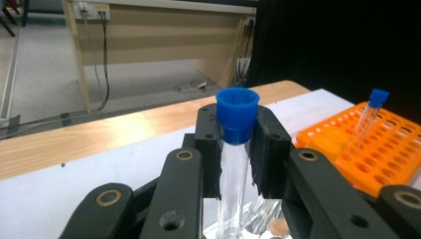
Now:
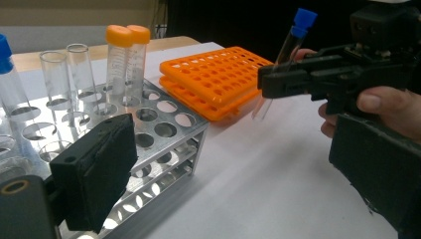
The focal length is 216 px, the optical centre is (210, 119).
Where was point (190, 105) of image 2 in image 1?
hidden
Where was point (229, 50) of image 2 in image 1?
[360, 108]
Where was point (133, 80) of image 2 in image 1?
hidden
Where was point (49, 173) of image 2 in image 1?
out of view
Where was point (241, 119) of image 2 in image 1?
hidden
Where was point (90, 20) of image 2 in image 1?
[182, 55]
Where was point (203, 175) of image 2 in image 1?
out of view
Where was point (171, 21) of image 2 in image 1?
[255, 55]
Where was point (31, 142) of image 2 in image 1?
out of view
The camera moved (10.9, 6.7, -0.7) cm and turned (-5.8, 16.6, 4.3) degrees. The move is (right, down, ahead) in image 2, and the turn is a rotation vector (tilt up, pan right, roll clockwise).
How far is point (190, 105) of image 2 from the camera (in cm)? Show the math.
In image 1: hidden, so can't triangulate
Depth ≈ 32.1 cm
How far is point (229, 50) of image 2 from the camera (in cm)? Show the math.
In image 1: (360, 108)
Lens distortion: small
With the camera's turn undone = (360, 108) rotated by (5.8, -16.6, -4.3) degrees = (280, 81)
Parallax in x = 280 − 229 = 51 px
Pixels from centre = 280 − 210 = 70 px
Depth = (focal length × move right − pixels from centre × move ahead) ÷ parallax = (216 × 10.9 − 70 × (-0.7)) ÷ 51 = (2354.4 − (-49)) ÷ 51 = 2403.4 ÷ 51 = 47.1 cm
